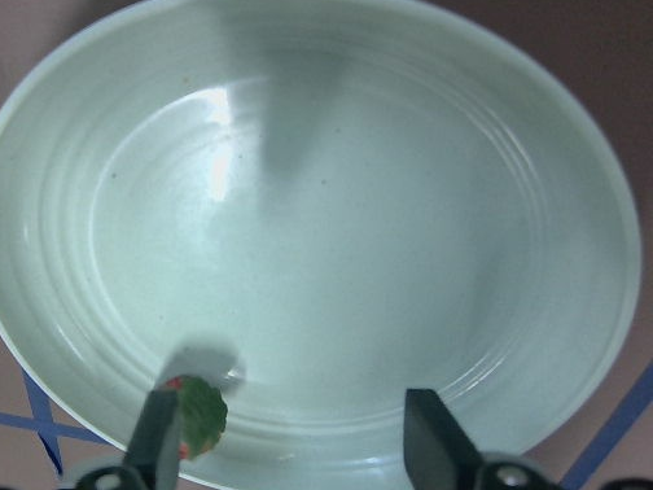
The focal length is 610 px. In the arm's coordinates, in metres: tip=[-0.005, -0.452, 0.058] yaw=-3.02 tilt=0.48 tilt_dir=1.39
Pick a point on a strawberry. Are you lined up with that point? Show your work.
Strawberry: at (201, 415)
Going straight down, the gripper lands at: (310, 284)
Error right in the picture ≈ -0.036 m
Error up in the picture ≈ -0.049 m
Picture right, in the arm's axes = (cos(yaw), sin(yaw)) = (cos(-3.02), sin(-3.02)) = (-0.993, -0.121)
Picture up, in the arm's axes = (-sin(yaw), cos(yaw)) = (0.121, -0.993)
Move = error right × picture right + error up × picture up = -0.036 × (-0.993, -0.121) + (-0.049) × (0.121, -0.993) = (0.030, 0.053) m
Target = tip + move = (-0.005, -0.452) + (0.030, 0.053) = (0.025, -0.399) m
Length of the move = √(0.030² + 0.053²) = 0.061 m
Lined up (within 0.02 m)? 0.061 ≥ 0.02, so no
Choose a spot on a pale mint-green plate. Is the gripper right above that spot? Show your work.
Pale mint-green plate: at (342, 221)
Going straight down, the gripper lands at: (310, 284)
Error right in the picture ≈ 0.009 m
Error up in the picture ≈ 0.026 m
Picture right, in the arm's axes = (cos(yaw), sin(yaw)) = (cos(-3.02), sin(-3.02)) = (-0.993, -0.121)
Picture up, in the arm's axes = (-sin(yaw), cos(yaw)) = (0.121, -0.993)
Move = error right × picture right + error up × picture up = 0.009 × (-0.993, -0.121) + 0.026 × (0.121, -0.993) = (-0.006, -0.027) m
Target = tip + move = (-0.005, -0.452) + (-0.006, -0.027) = (-0.011, -0.479) m
Length of the move = √((-0.006)² + (-0.027)²) = 0.028 m
Lined up (within 0.02 m)? 0.028 ≥ 0.02, so no
